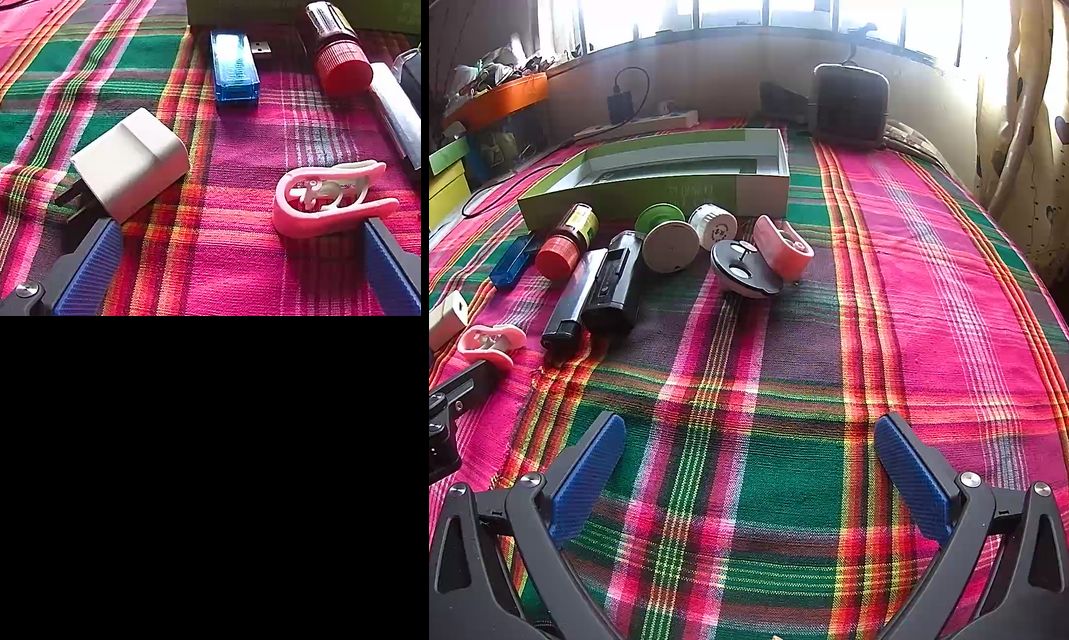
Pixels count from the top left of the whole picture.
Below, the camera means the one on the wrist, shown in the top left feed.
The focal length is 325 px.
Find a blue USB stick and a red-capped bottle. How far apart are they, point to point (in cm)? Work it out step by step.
Blue USB stick: pixel (234, 73), depth ≈ 15.9 cm
Red-capped bottle: pixel (336, 50), depth ≈ 15.4 cm
Gap across the image ≈ 5.2 cm
Depth gap = 15.9 - 15.4 = 0.5 cm
Straight-line distance = √(gap across the image² + depth gap²) = √(5.2² + 0.5²) = 5.2 cm
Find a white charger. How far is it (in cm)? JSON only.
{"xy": [133, 166], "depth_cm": 11.9}
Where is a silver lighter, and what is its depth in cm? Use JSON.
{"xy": [407, 126], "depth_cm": 14.2}
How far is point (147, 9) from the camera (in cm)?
24.1
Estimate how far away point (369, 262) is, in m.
0.096
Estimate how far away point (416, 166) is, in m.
0.128
